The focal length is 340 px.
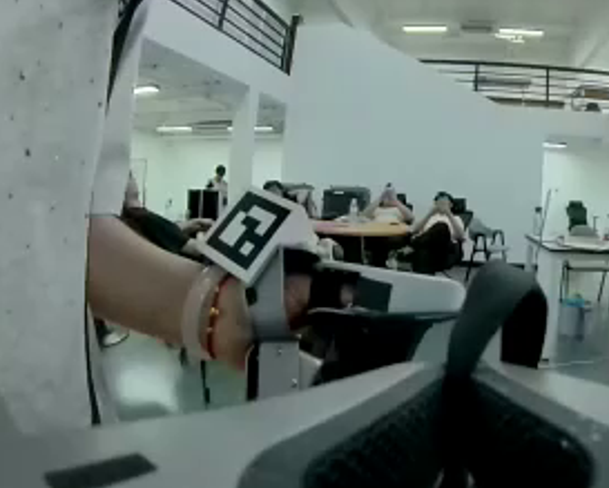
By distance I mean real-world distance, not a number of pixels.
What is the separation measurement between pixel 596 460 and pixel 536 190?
4.656m

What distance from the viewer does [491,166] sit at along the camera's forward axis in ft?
12.549

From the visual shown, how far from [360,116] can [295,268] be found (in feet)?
15.468

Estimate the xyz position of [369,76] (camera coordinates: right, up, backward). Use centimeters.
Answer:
(79.9, 239.3, -446.2)

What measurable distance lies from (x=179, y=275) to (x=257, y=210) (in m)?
0.073

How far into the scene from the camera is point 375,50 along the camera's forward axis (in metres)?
4.415

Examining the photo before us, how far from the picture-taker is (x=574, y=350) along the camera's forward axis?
1.876 meters

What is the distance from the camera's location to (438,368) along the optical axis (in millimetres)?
94

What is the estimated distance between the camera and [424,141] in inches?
163.99

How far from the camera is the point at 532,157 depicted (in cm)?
361.2

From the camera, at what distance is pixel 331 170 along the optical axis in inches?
186.09

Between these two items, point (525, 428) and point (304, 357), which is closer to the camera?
point (525, 428)

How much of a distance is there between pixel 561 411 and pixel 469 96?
4829mm

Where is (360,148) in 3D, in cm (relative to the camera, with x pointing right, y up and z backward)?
(71.7, 131.8, -454.0)

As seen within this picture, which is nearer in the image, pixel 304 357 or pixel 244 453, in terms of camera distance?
pixel 244 453

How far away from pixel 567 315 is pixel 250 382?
2734 mm

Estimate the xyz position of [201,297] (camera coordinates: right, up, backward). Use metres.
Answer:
(-0.067, -0.035, -0.234)

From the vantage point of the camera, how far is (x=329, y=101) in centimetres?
472.0

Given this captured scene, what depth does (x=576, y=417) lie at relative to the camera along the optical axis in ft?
0.179

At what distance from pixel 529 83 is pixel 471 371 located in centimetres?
651.3
